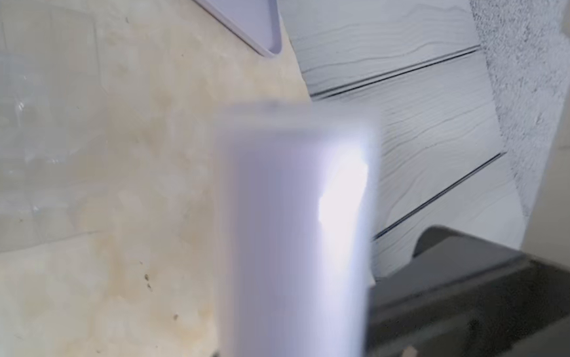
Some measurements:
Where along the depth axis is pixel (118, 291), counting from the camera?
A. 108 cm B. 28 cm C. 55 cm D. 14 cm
B
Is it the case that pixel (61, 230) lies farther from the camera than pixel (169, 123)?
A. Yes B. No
B
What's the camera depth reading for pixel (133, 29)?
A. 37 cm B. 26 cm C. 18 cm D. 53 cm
A
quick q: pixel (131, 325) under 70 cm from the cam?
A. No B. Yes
B
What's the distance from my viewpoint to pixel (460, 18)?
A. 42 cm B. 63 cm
B
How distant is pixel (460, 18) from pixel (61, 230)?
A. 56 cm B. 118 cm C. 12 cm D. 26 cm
A
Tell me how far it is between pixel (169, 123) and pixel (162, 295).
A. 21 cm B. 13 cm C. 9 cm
B
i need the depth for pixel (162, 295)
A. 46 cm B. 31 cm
B
